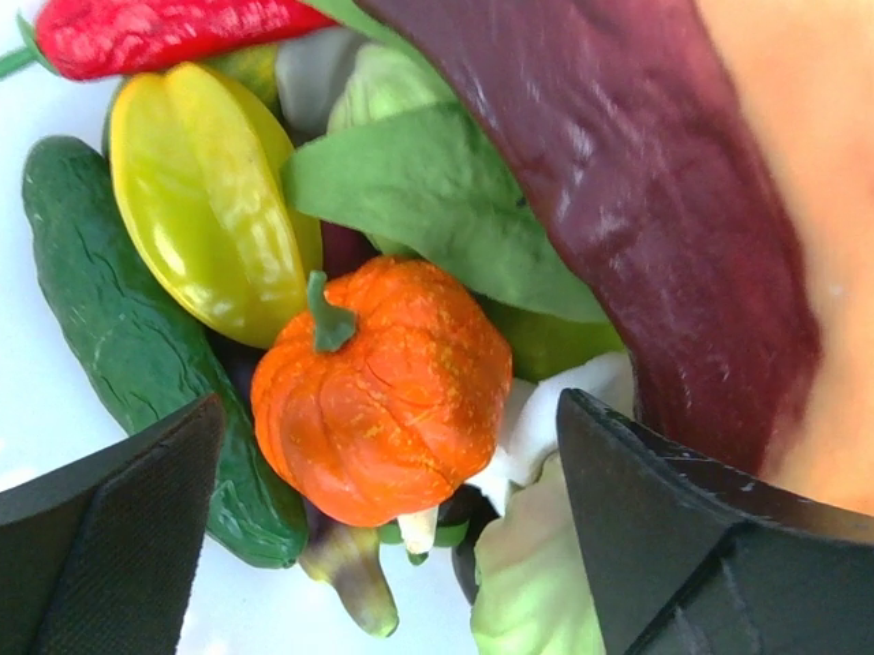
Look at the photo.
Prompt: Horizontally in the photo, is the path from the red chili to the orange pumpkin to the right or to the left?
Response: right

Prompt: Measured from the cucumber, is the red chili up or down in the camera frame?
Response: up

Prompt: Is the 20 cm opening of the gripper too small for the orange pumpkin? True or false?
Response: false

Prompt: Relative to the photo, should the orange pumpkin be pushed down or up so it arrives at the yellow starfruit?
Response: up

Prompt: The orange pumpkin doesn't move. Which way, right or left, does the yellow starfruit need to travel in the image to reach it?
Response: right

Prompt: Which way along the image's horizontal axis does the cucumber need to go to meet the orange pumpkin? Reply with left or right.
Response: right

